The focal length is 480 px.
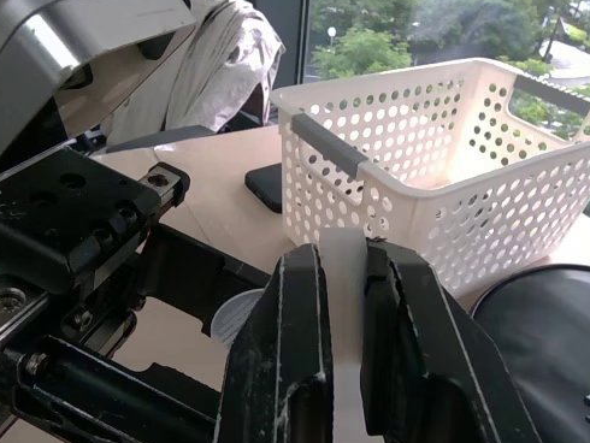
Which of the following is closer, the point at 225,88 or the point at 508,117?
the point at 508,117

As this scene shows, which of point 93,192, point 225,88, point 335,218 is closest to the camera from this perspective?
point 93,192

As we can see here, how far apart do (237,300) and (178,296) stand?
22 millimetres

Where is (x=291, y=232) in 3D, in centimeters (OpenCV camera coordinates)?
(-0.3, 1.0, 39.8)

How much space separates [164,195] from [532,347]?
262mm

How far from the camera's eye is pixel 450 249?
0.285 metres

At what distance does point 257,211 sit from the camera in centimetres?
43.5

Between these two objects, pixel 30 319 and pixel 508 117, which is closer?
pixel 30 319

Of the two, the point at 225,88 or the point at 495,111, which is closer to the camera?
the point at 495,111

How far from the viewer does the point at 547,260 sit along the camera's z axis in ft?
1.223

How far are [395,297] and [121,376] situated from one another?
6.3 cm

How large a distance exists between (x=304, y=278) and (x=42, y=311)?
0.063 meters

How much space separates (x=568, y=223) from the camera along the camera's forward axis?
0.353 m

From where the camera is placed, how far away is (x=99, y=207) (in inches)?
4.61

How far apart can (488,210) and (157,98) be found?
2.455 feet

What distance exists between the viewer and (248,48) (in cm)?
92.9

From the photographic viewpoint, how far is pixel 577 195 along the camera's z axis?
33.3cm

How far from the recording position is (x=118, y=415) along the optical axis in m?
0.097

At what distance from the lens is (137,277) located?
148mm

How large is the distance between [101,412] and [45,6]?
0.077m

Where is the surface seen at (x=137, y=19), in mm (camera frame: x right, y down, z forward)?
(-29, -37, 87)

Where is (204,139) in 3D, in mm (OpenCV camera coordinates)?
(-101, -91, 528)

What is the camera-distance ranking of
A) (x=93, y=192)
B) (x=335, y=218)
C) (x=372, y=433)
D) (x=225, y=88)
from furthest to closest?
(x=225, y=88) → (x=335, y=218) → (x=93, y=192) → (x=372, y=433)
